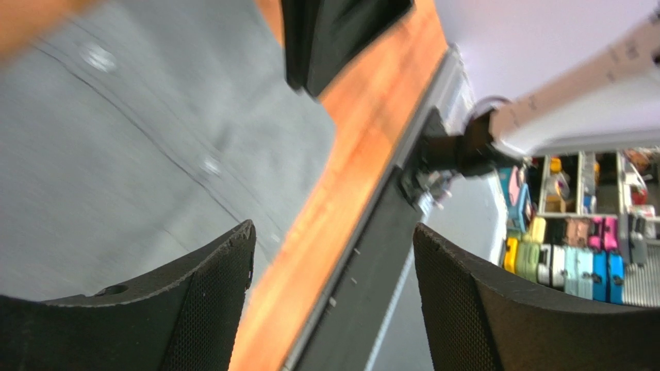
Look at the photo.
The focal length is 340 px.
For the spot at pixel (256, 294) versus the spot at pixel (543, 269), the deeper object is the spot at pixel (543, 269).
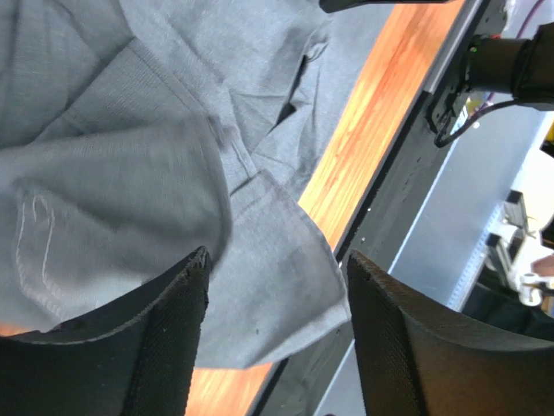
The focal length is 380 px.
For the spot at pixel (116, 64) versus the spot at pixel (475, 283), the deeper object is the spot at pixel (475, 283).
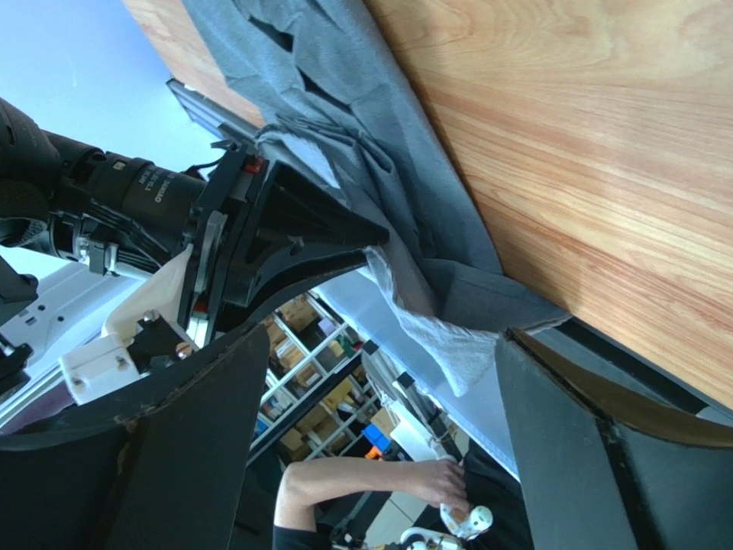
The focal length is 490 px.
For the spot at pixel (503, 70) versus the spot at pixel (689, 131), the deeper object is the spot at pixel (503, 70).
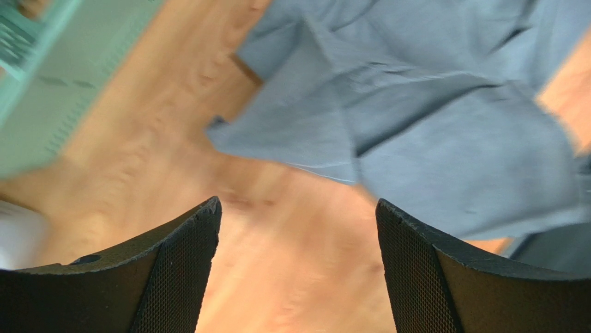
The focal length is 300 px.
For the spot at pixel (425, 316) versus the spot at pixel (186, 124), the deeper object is the spot at pixel (186, 124).
